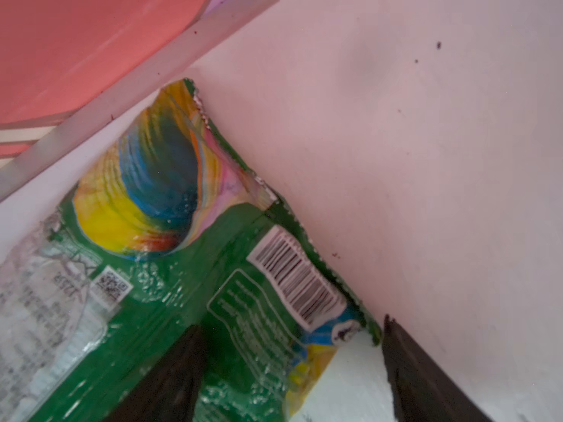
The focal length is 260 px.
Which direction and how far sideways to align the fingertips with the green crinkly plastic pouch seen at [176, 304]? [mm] Left: 41 mm
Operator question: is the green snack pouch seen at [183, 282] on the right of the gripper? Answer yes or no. No
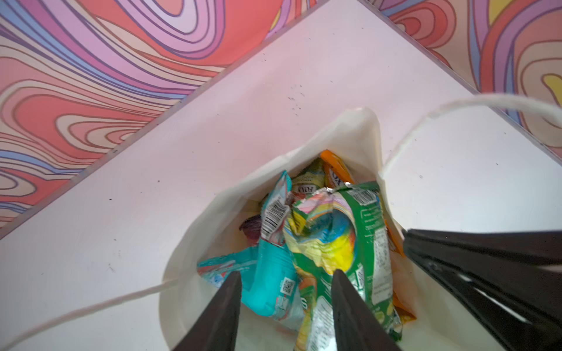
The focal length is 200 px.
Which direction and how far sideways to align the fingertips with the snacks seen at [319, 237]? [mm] Right: 28 mm
